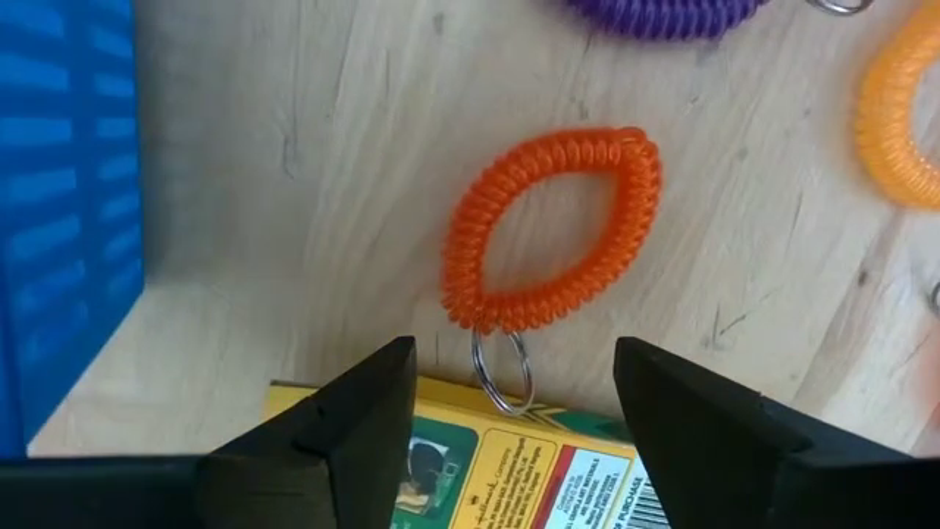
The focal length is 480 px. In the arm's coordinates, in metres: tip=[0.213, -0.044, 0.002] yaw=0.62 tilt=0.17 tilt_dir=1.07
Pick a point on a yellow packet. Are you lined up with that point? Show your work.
Yellow packet: at (500, 450)
Spot straight below the gripper: (510, 337)
Error right in the picture ≈ -0.004 m
Error up in the picture ≈ -0.028 m
Picture right, in the arm's axes = (cos(yaw), sin(yaw)) = (cos(0.62), sin(0.62)) = (0.814, 0.581)
Picture up, in the arm's axes = (-sin(yaw), cos(yaw)) = (-0.581, 0.814)
Move = error right × picture right + error up × picture up = -0.004 × (0.814, 0.581) + (-0.028) × (-0.581, 0.814) = (0.013, -0.025) m
Target = tip + move = (0.213, -0.044) + (0.013, -0.025) = (0.226, -0.069) m
Length of the move = √(0.013² + (-0.025)²) = 0.028 m
Lined up (within 0.02 m)? 0.028 ≥ 0.02, so no
